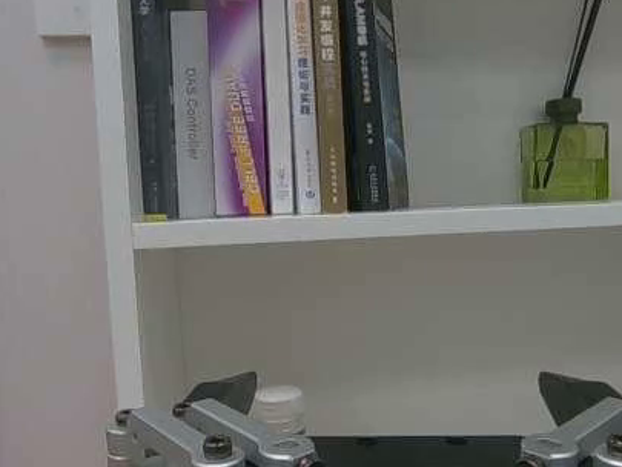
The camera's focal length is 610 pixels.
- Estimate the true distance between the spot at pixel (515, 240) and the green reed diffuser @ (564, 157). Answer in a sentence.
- The segment joining the spot at pixel (515, 240) and the green reed diffuser @ (564, 157) has a length of 11.2 cm.
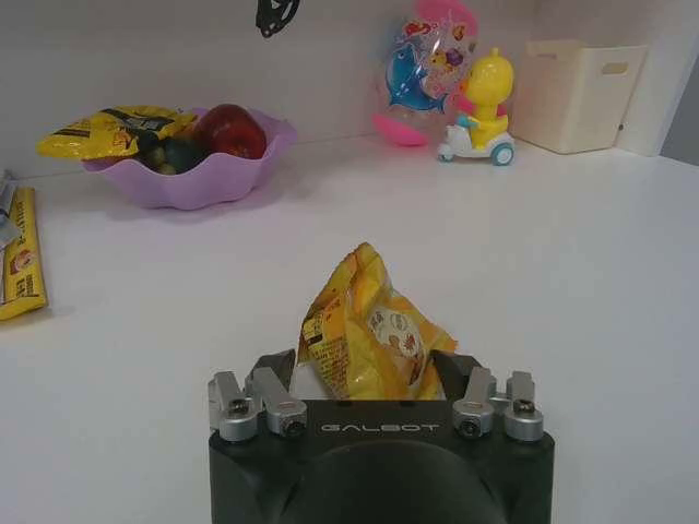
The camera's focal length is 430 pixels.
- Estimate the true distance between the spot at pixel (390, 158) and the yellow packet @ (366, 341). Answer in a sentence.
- The segment joining the spot at pixel (390, 158) and the yellow packet @ (366, 341) has a length of 38.7 cm.
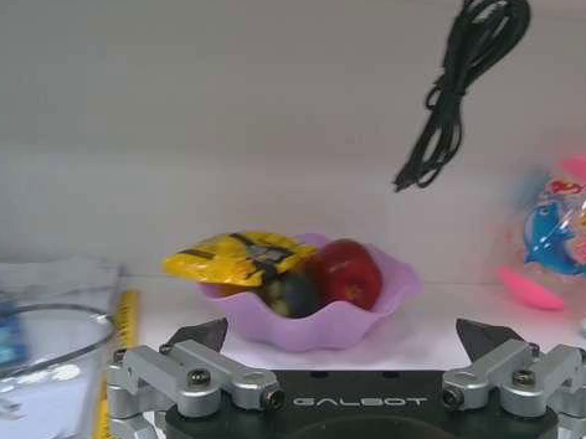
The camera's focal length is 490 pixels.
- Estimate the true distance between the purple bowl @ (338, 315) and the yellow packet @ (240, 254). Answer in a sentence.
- The segment joining the purple bowl @ (338, 315) and the yellow packet @ (240, 254) has a length of 10.1 cm.
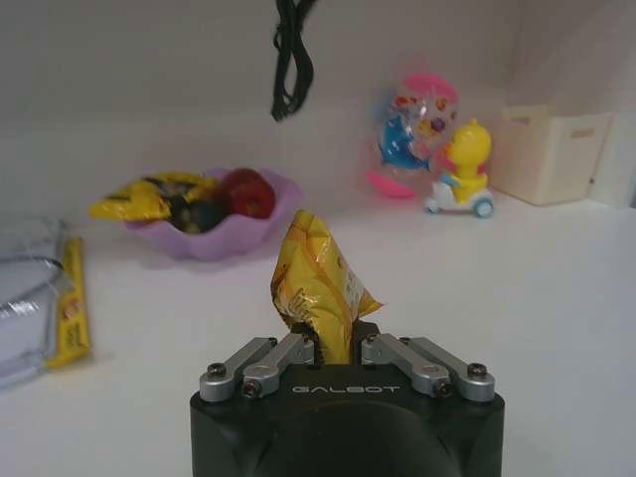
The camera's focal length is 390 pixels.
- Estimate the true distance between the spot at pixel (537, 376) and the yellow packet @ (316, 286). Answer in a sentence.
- The segment joining the spot at pixel (537, 376) and the yellow packet @ (316, 286) has a length of 18.3 cm.
